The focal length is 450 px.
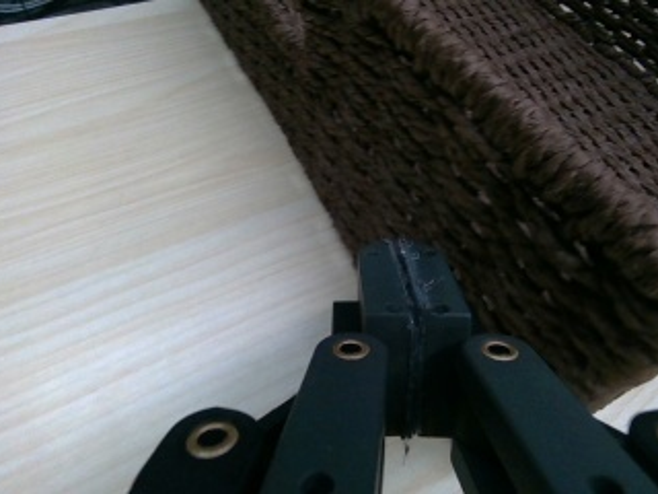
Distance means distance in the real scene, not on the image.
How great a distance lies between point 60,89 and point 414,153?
0.238 m

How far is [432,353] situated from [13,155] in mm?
254

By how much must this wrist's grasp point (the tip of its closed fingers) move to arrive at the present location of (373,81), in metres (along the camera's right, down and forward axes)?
(-0.002, -0.062, 0.034)

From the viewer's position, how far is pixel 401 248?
0.354 ft

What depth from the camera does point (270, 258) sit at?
20.9cm

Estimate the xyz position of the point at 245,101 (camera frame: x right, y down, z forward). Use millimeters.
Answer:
(-50, -87, 272)

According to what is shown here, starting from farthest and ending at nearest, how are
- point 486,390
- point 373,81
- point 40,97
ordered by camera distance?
point 40,97, point 373,81, point 486,390

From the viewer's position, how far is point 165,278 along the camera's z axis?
201 millimetres

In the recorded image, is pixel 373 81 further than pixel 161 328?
No

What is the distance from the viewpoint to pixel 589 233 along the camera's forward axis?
8.1cm

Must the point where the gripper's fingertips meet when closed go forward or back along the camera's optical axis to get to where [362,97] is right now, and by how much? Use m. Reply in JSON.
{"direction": "forward", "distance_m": 0.043}

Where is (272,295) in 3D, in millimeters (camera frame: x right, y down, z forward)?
(-24, 21, 198)

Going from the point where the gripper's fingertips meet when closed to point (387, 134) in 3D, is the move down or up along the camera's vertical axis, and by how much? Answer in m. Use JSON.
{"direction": "up", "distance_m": 0.045}

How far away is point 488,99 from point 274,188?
0.149 metres

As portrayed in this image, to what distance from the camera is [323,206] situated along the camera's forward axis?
0.225 meters

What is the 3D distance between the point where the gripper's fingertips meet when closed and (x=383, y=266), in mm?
18

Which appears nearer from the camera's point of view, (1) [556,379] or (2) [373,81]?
(1) [556,379]

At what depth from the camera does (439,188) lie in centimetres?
13.1

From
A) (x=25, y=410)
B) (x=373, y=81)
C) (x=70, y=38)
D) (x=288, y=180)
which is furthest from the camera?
(x=70, y=38)

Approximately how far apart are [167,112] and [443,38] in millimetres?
198

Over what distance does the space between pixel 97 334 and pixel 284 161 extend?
122 mm

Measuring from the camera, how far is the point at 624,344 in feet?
0.274

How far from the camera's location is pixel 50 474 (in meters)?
0.157

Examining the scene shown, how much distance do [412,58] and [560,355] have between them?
0.087 metres

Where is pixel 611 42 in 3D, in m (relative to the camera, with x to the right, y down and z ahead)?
(0.208, -0.151, 0.314)

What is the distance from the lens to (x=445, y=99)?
11.6cm

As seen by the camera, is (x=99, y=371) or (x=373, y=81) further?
(x=99, y=371)
